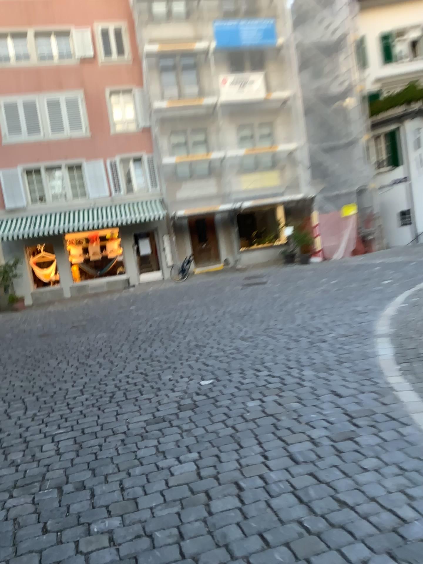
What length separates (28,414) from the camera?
13.6 feet

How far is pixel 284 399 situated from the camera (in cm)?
378

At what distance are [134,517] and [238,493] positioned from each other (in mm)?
545

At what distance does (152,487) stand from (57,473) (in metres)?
0.71

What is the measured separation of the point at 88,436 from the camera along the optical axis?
11.5ft

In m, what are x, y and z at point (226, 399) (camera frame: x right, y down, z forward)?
(0.14, 1.04, 3.96)

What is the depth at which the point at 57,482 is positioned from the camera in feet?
9.34

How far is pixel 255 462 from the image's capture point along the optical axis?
278 cm

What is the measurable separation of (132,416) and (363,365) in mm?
2171

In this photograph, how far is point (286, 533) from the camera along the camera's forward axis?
6.90 ft

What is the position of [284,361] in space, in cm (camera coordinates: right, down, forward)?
(76, 88, 484)

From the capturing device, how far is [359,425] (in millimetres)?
3119

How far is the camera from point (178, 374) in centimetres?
483

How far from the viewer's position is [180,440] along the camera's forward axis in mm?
3230

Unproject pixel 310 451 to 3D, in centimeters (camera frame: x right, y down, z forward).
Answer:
(61, 106, 283)
